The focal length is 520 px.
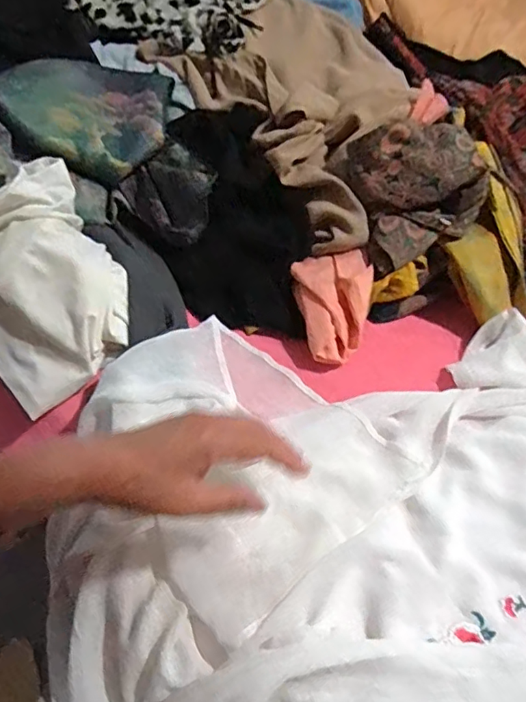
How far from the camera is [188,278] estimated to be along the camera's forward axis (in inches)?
24.47

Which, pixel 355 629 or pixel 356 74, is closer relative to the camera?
pixel 355 629

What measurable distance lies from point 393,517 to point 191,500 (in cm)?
19.8

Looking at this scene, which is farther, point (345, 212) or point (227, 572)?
point (345, 212)

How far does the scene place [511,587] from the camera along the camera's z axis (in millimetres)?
426

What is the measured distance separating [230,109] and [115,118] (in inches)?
5.58

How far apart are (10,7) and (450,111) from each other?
2.219 ft

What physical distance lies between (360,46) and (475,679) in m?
0.772

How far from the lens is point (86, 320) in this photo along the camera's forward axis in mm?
502

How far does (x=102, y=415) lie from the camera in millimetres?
475

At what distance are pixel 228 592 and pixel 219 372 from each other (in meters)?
0.225

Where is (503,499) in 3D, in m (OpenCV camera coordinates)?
(0.232, 0.145, 0.477)

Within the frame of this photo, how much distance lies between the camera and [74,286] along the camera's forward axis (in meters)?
0.504

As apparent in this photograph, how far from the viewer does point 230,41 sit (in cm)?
76.7

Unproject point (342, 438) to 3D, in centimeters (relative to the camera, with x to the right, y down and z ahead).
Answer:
(7.9, 8.9, 50.5)

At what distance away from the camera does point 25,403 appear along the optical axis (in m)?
0.510

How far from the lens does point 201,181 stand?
2.025 ft

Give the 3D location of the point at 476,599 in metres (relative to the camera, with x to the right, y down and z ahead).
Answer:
(0.184, 0.214, 0.412)

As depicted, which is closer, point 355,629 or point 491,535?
point 355,629

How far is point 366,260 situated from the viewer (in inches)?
23.42

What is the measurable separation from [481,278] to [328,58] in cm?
39.4

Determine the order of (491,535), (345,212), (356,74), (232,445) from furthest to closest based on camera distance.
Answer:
1. (356,74)
2. (345,212)
3. (491,535)
4. (232,445)

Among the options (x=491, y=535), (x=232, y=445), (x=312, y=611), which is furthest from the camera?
(x=491, y=535)
